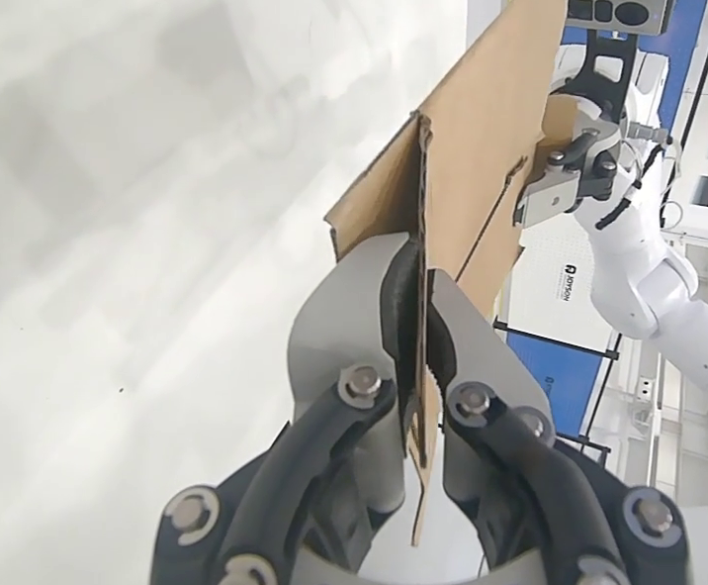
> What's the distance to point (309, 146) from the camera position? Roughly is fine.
Approx. 38 cm
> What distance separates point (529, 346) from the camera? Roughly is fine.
Approx. 406 cm
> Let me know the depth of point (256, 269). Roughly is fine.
Approx. 36 cm
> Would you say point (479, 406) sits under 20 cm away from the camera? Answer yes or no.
Yes
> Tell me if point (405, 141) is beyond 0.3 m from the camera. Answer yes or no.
No
